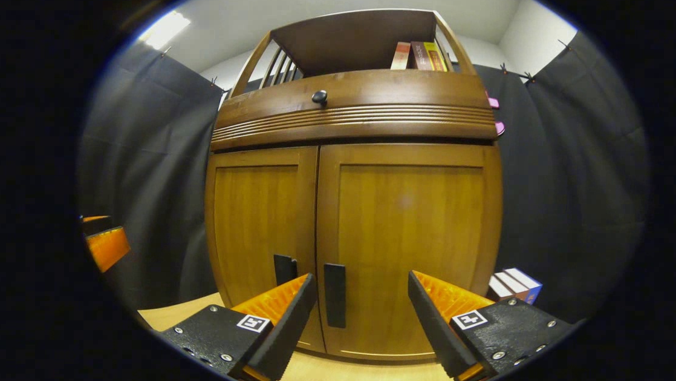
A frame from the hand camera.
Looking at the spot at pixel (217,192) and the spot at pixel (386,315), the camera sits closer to the spot at pixel (386,315).
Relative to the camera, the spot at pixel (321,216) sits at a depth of 29.4 cm.
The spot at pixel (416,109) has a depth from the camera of 25.6 cm.
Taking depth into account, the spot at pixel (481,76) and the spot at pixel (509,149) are 50.1 cm apart.
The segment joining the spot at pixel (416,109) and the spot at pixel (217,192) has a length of 42.3 cm.
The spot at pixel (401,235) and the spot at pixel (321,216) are 12.4 cm apart.
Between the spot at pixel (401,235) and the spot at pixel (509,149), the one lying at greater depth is the spot at pixel (509,149).
